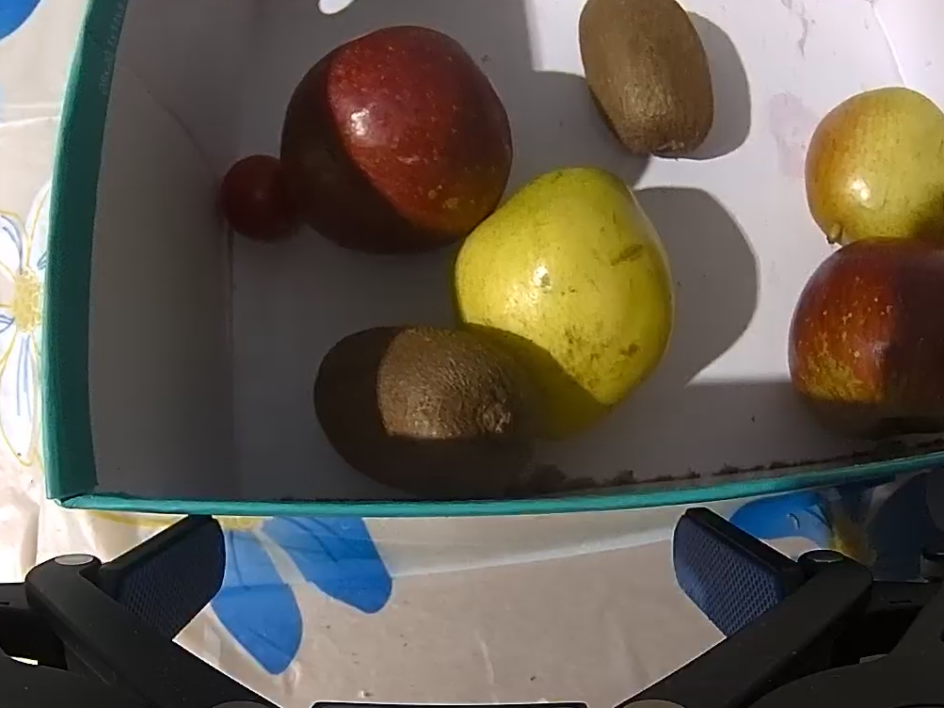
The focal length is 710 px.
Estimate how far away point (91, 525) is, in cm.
20.6
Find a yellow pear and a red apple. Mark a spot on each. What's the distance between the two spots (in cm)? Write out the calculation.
Yellow pear: pixel (561, 281), depth ≈ 16.5 cm
Red apple: pixel (403, 141), depth ≈ 16.7 cm
Gap across the image ≈ 5.1 cm
Depth gap = 16.7 - 16.5 = 0.2 cm
Straight-line distance = sqrt(gap across the image^2 + depth gap^2) = sqrt(5.1^2 + 0.2^2) = 5.1 cm
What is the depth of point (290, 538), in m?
0.207
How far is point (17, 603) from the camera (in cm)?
8.1
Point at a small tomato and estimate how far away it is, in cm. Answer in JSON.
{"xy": [255, 198], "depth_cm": 20.6}
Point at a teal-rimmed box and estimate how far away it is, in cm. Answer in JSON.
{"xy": [67, 249], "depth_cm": 11.7}
